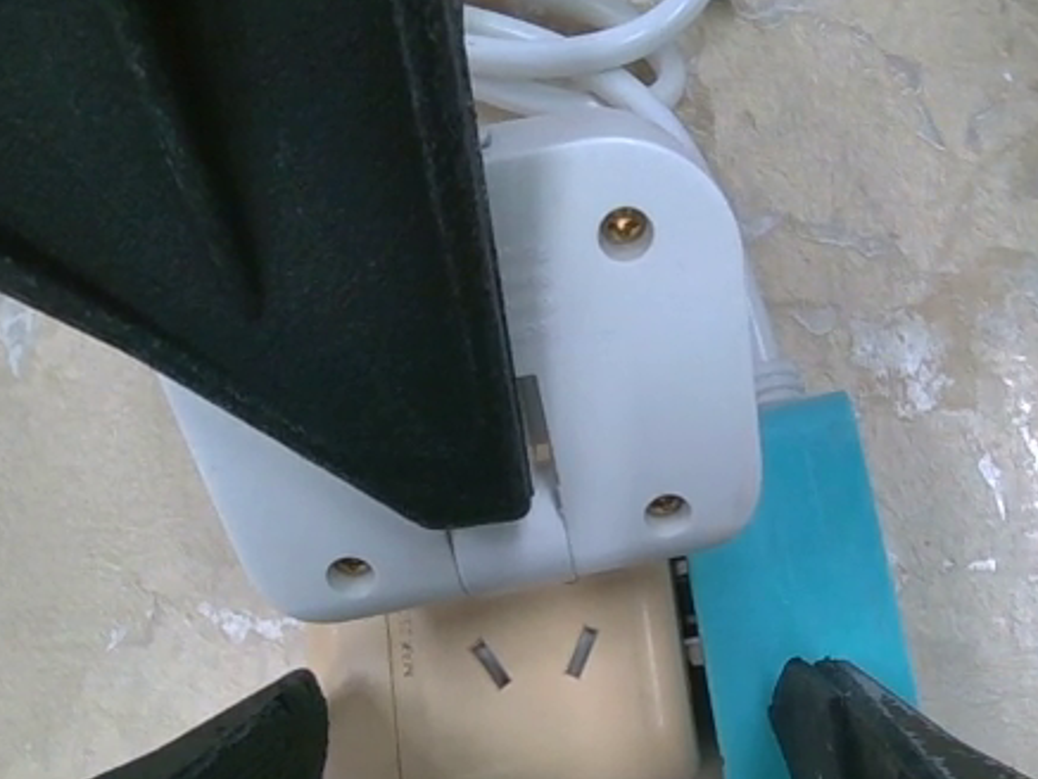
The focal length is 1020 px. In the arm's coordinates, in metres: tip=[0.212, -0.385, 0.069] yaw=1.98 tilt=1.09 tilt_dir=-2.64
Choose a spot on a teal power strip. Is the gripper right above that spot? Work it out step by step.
Teal power strip: pixel (792, 587)
Spot straight below the gripper: (575, 682)
Gap right in the image ≈ 0.031 m
Gap up in the image ≈ 0.015 m
Image right, in the arm's axes = (cos(yaw), sin(yaw)) = (cos(1.98), sin(1.98)) = (-0.398, 0.917)
Image up, in the arm's axes = (-sin(yaw), cos(yaw)) = (-0.917, -0.398)
Move = gap right * image right + gap up * image up = 0.031 * (-0.398, 0.917) + 0.015 * (-0.917, -0.398) = (-0.026, 0.022) m
New position = tip + move = (0.212, -0.385) + (-0.026, 0.022) = (0.186, -0.363) m
Distance to move = sqrt((-0.026)^2 + 0.022^2) = 0.034 m
Lined up (within 0.02 m)? 0.034 >= 0.02, so no
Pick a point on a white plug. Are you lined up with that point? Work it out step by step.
White plug: pixel (504, 697)
Spot straight below the gripper: (575, 682)
Gap right in the image ≈ -0.011 m
Gap up in the image ≈ -0.002 m
Image right, in the arm's axes = (cos(yaw), sin(yaw)) = (cos(1.98), sin(1.98)) = (-0.398, 0.917)
Image up, in the arm's axes = (-sin(yaw), cos(yaw)) = (-0.917, -0.398)
Move = gap right * image right + gap up * image up = -0.011 * (-0.398, 0.917) + (-0.002) * (-0.917, -0.398) = (0.006, -0.009) m
New position = tip + move = (0.212, -0.385) + (0.006, -0.009) = (0.218, -0.394) m
Distance to move = sqrt(0.006^2 + (-0.009)^2) = 0.011 m
Lined up (within 0.02 m)? 0.011 < 0.02, so yes
